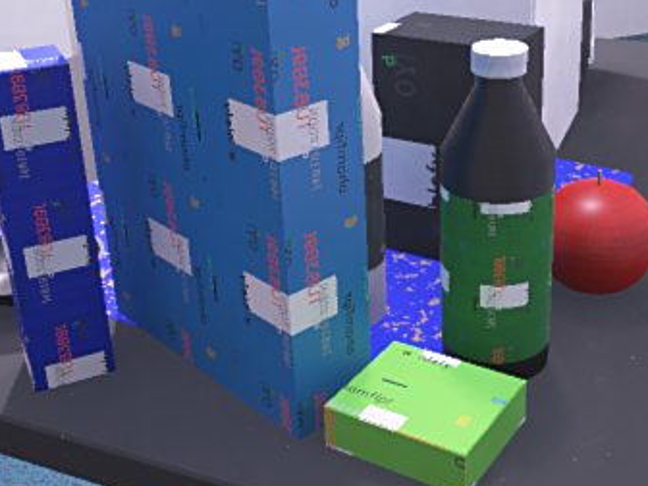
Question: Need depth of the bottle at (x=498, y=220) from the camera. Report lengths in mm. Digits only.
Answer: 552

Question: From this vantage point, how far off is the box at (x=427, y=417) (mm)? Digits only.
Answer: 533

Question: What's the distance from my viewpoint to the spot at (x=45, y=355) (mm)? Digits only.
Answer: 616

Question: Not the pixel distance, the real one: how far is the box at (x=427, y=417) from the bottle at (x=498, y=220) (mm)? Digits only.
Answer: 112

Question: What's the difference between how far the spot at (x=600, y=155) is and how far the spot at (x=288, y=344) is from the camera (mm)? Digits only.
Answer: 366

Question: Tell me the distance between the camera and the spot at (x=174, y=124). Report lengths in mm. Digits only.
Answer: 559

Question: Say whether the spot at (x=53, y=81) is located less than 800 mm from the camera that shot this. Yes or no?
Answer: yes

